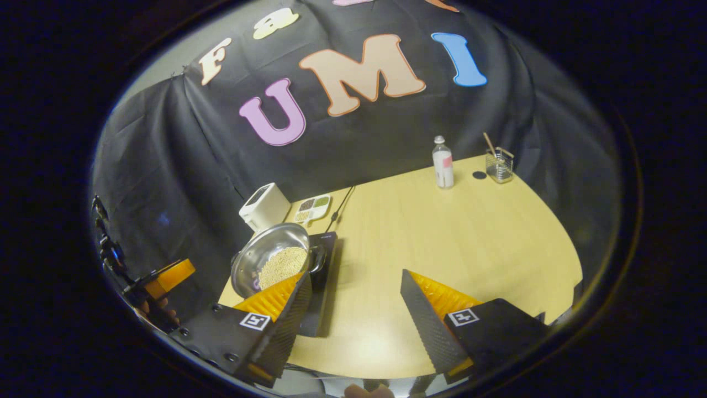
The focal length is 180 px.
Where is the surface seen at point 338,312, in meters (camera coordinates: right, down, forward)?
(-0.036, 0.280, 0.333)

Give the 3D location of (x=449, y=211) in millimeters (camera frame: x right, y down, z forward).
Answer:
(280, 28, 468)

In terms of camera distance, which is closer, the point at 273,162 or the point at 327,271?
the point at 327,271

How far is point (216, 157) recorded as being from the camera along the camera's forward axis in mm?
675

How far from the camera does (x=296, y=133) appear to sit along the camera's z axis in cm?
62.8

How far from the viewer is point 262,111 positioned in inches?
21.88

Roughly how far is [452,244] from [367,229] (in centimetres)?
26.0

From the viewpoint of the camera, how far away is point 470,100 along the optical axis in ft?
1.477

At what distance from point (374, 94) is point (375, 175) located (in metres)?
0.382

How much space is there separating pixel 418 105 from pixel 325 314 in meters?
0.774

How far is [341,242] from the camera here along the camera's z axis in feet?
1.748

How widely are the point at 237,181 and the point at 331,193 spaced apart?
51.3cm

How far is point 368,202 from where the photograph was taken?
0.663 meters

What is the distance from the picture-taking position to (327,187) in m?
0.805

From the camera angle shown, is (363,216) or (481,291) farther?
(363,216)

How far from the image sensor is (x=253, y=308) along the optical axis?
0.075 m

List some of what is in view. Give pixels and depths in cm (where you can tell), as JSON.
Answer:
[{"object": "cooktop", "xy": [321, 309], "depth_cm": 30.2}, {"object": "bottle", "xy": [443, 164], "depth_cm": 49.5}, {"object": "pot", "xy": [264, 240], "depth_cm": 43.4}, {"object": "wire holder", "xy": [498, 164]}]

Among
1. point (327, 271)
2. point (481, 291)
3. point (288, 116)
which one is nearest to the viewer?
point (481, 291)
